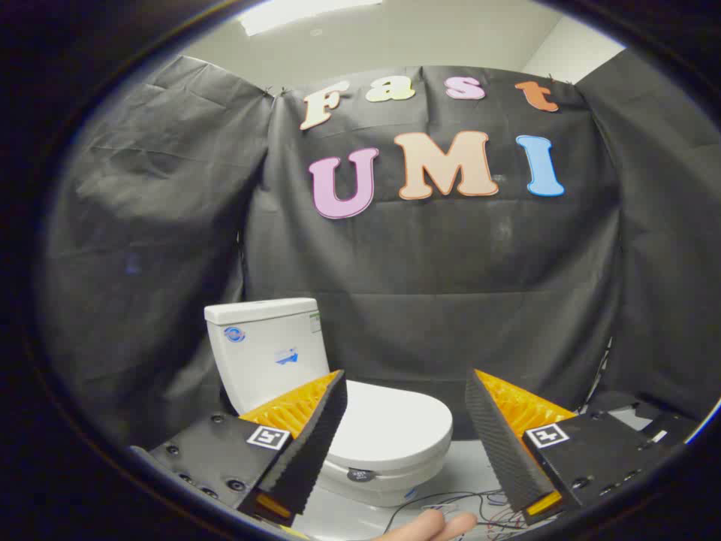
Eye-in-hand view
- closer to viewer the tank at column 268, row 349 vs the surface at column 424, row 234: The tank at column 268, row 349
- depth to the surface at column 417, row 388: 79 centimeters
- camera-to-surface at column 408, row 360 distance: 82 centimeters
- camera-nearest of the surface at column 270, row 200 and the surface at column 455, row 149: The surface at column 455, row 149
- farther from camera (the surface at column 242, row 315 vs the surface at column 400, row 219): The surface at column 400, row 219
